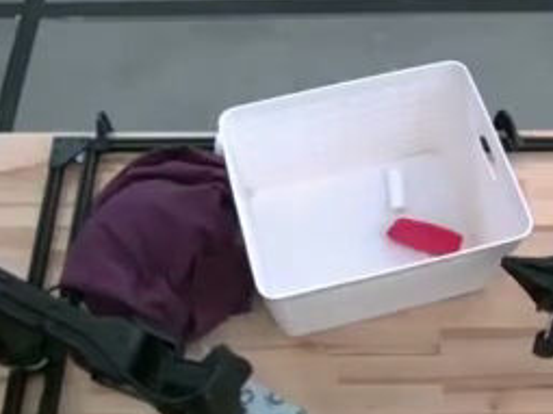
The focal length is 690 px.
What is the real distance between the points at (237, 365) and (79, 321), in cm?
24.3
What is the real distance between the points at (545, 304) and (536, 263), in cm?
5.2
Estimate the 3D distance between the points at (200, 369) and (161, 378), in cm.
4.4
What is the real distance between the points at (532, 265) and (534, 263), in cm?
0.7
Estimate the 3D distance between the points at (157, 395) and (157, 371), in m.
0.03
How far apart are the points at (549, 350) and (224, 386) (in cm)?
38.8
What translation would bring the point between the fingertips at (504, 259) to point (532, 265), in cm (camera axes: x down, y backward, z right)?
0.8, 0.5, 3.4
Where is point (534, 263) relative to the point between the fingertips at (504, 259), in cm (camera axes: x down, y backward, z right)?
0.5, 1.1, 3.5
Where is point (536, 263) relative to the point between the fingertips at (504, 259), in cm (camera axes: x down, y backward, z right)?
0.5, 1.1, 3.8
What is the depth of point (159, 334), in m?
0.79
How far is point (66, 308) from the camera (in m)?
0.73
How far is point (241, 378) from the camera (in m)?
0.91
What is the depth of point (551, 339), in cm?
80.7
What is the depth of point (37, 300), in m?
0.71
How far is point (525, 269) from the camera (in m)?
0.86
